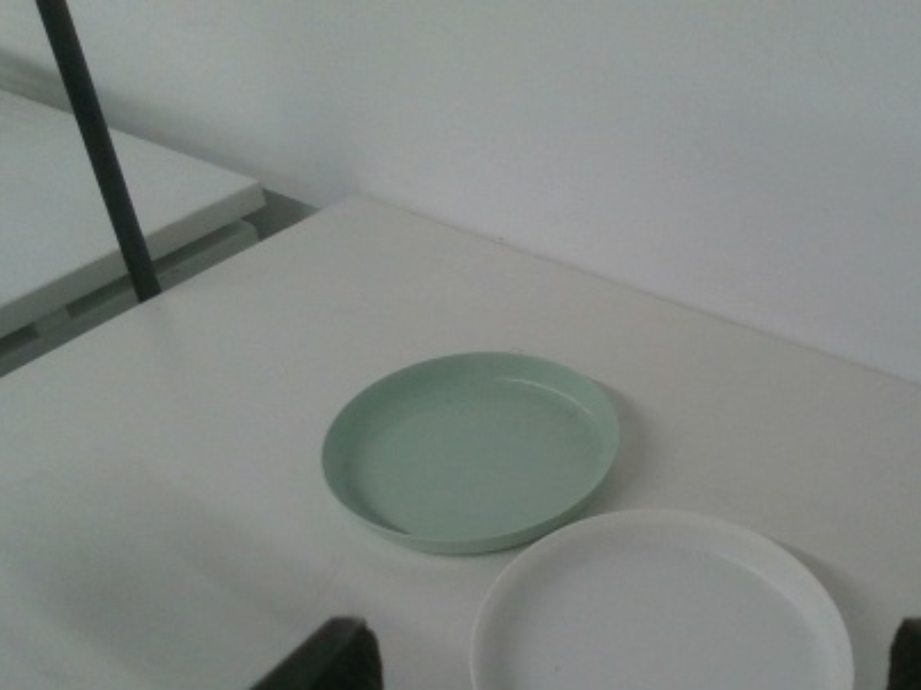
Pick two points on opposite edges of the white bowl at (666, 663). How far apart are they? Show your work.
Real size ≈ 18.5 cm
Opposite edges: (471, 666), (853, 666)
Size in the image = 853 − 471 = 382 px
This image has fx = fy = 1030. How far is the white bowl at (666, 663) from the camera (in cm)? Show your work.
Distance from the camera = focal length × real size / size in the image = 1030 × 18.5 / 382 = 49.9 cm
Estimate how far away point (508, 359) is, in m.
0.70
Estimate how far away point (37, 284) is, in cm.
83.4
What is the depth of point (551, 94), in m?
0.75
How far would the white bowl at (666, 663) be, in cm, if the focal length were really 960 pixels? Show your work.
Distance from the camera = focal length × real size / size in the image = 960 × 18.5 / 382 = 46.5 cm
